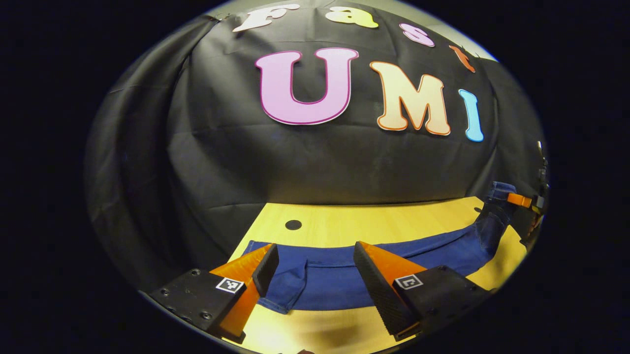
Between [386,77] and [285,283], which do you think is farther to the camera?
[386,77]

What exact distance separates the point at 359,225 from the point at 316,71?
573mm

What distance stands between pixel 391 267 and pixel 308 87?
499 millimetres

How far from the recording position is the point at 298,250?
0.37 meters

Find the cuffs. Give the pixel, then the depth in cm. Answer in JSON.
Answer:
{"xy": [280, 290], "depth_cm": 24.5}

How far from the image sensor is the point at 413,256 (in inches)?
12.31

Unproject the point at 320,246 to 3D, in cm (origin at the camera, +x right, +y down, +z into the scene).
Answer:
(1.7, 21.0, 40.2)

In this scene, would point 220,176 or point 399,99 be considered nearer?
point 399,99

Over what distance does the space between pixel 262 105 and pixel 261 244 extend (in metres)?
0.48

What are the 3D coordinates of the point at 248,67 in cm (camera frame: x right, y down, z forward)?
(-21.9, -42.5, 36.4)

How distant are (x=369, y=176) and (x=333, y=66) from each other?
0.43m

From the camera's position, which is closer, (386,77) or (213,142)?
(386,77)

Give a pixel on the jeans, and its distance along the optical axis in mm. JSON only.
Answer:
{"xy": [341, 279], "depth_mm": 274}

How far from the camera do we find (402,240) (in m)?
0.39

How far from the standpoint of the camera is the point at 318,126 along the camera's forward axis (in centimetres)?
45.3

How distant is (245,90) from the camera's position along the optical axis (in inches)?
15.88

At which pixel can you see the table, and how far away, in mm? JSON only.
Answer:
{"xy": [369, 225], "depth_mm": 477}

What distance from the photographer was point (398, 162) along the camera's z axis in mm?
490

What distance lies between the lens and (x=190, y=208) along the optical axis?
59.1 centimetres

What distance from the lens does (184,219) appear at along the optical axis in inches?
21.43
